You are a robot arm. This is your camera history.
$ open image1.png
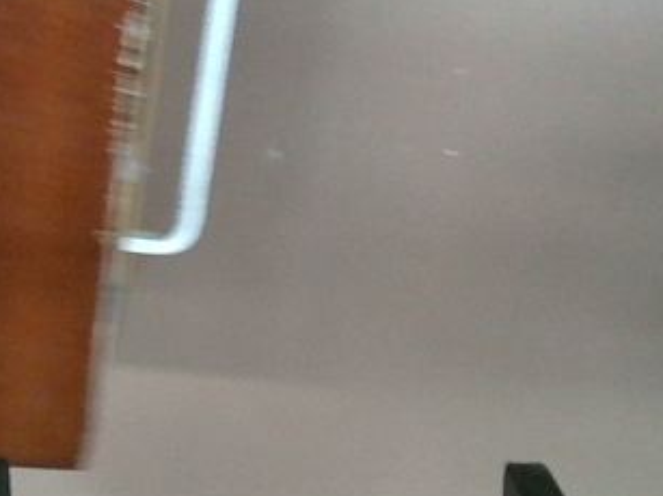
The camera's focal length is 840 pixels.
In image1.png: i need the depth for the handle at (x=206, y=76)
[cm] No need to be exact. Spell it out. fifty-three centimetres
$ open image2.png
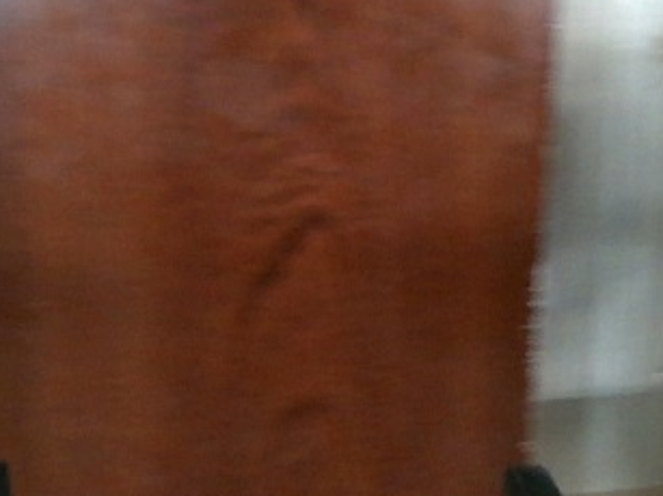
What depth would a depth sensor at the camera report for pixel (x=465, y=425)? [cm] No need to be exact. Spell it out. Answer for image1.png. sixty-five centimetres
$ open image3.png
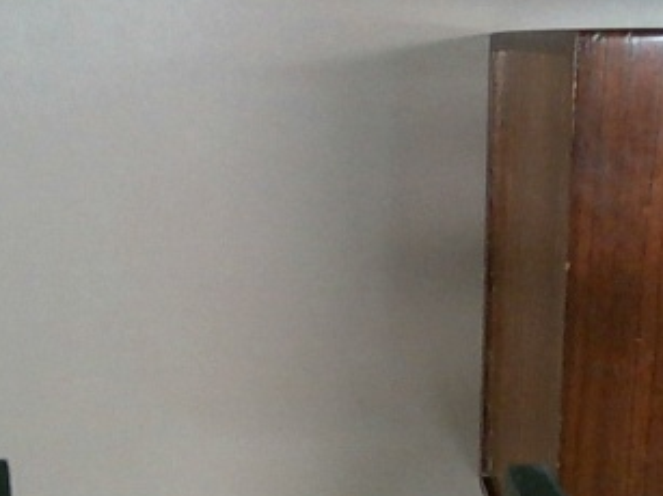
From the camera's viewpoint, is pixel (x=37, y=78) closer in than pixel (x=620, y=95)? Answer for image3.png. no
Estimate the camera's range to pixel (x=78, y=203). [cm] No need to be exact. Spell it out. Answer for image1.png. thirty-three centimetres
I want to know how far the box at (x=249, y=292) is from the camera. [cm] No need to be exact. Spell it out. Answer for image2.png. thirty-six centimetres
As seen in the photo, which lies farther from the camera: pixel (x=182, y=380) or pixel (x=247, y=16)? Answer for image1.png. pixel (x=182, y=380)
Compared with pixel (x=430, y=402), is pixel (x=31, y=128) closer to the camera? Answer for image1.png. yes
